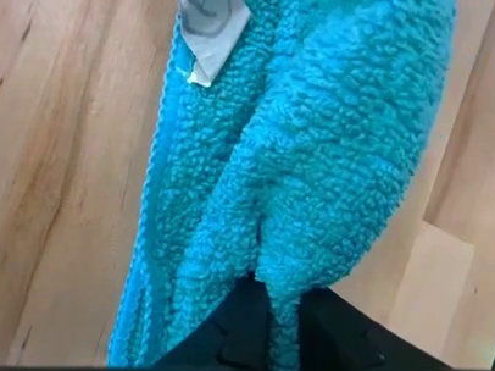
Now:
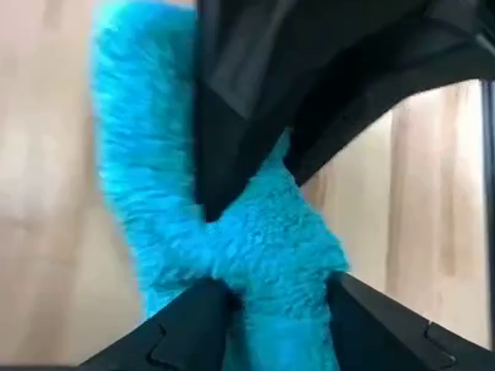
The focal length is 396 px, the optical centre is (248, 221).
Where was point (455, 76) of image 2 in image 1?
moved
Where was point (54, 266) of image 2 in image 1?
out of view
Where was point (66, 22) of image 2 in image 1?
out of view
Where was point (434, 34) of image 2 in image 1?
moved
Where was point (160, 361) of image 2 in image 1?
on the gripper
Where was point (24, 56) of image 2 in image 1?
out of view
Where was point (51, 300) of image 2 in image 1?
out of view
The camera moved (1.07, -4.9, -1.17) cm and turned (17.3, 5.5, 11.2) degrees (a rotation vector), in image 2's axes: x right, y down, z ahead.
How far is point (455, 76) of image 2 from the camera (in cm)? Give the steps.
In image 1: it moved, so can't triangulate
Depth by eye ~ 10.4 cm
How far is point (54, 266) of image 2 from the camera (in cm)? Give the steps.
In image 1: out of view, so can't triangulate
Depth by eye ~ 10.0 cm
